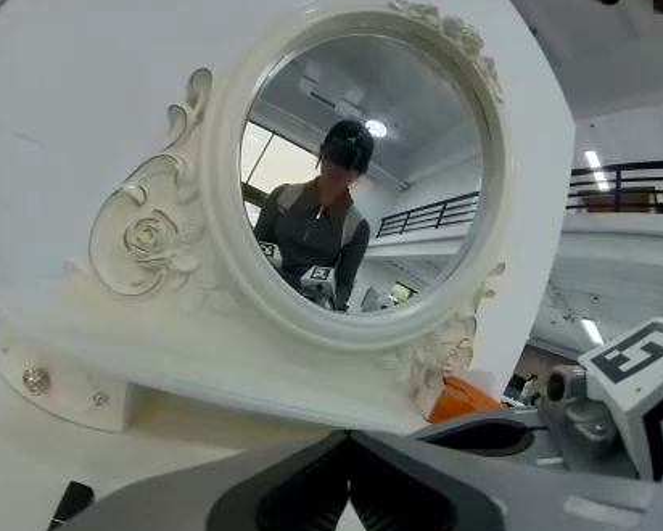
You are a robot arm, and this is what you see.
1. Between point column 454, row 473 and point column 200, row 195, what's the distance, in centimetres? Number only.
33.9
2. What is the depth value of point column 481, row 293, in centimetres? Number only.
42.4
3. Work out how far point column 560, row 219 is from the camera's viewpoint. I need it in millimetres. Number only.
625
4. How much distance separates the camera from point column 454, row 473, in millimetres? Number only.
52
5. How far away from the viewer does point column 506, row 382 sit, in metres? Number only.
0.545
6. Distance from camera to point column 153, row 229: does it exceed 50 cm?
no
